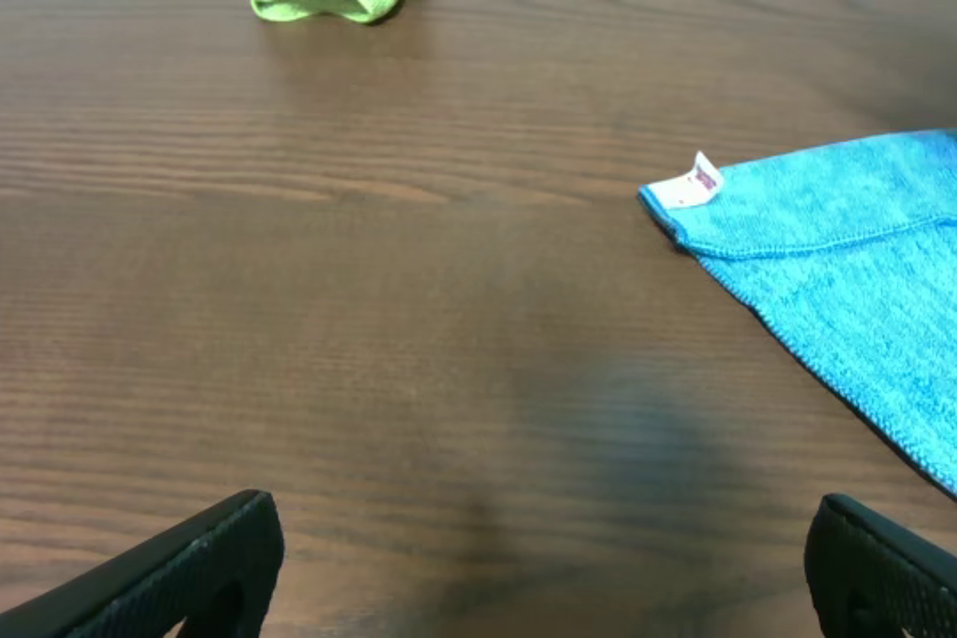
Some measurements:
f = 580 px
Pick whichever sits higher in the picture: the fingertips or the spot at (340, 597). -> the fingertips
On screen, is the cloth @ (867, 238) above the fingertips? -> yes
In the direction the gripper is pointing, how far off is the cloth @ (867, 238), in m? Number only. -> 0.207
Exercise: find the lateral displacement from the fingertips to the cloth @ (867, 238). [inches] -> 6.5 to the right
